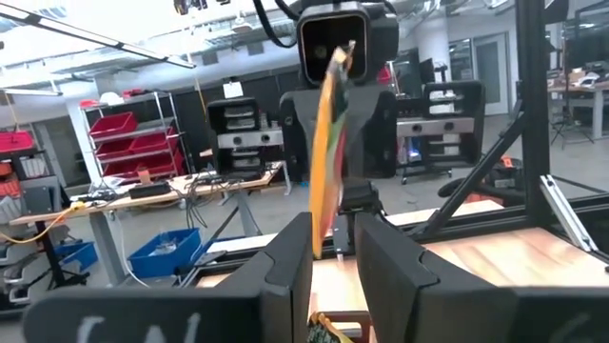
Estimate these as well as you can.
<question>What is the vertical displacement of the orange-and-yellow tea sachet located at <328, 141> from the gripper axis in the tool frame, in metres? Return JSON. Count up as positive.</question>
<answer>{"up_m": 0.028}</answer>
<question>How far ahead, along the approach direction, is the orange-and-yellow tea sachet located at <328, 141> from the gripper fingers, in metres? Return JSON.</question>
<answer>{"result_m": 0.012}</answer>
